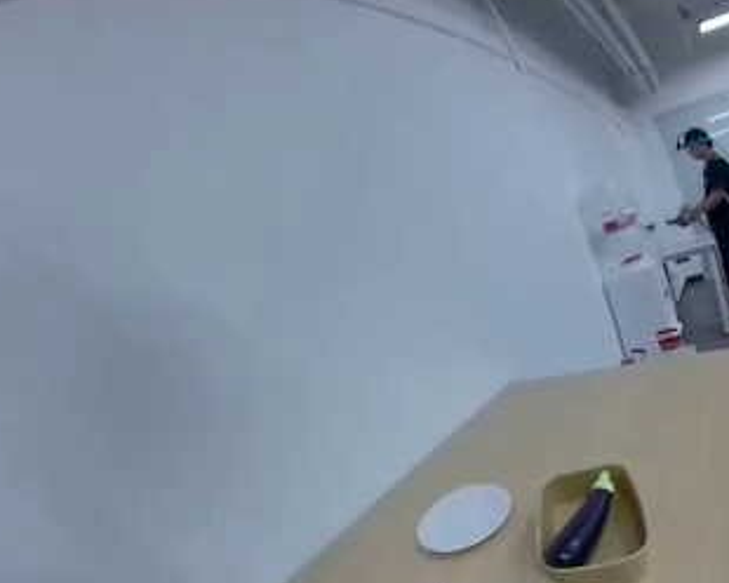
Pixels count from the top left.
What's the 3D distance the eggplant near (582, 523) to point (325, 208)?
~76.1 centimeters.
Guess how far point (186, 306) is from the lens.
~60.9 centimeters.
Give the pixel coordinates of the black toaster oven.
This image doesn't seem to have a black toaster oven in it.
